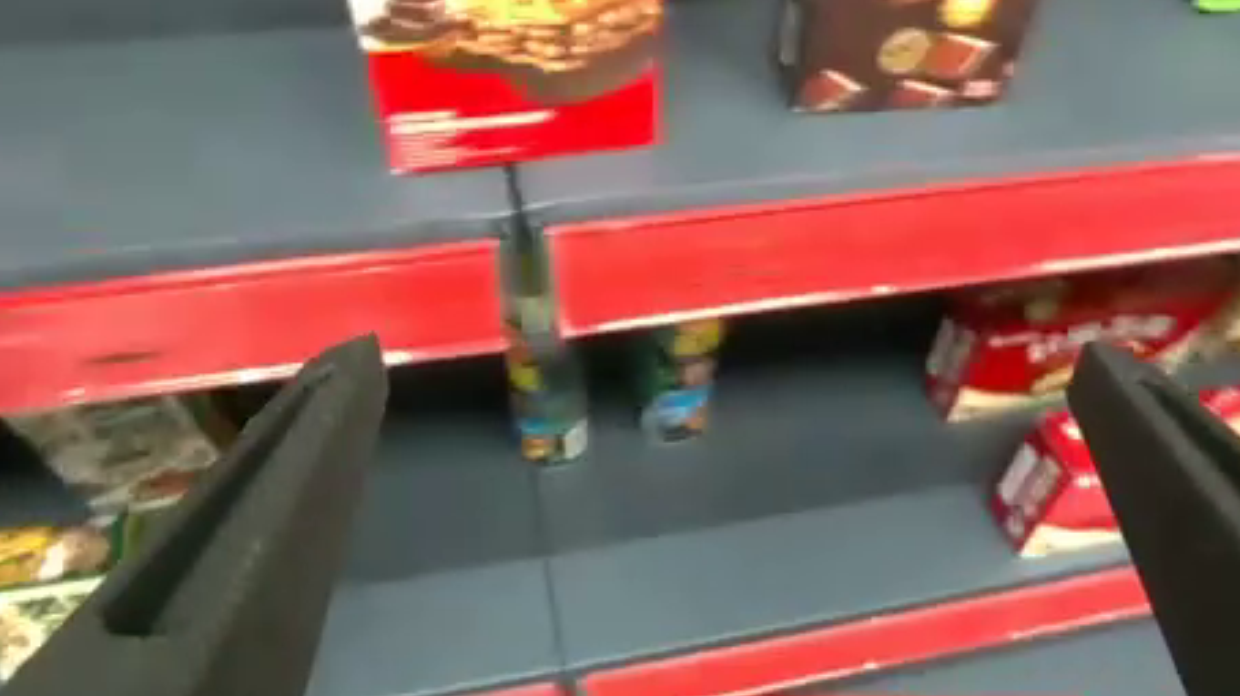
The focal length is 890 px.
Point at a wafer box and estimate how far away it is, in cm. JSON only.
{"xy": [517, 15], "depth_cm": 30.5}
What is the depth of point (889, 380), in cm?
83.2
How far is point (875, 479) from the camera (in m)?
0.766
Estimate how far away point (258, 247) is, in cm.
31.1
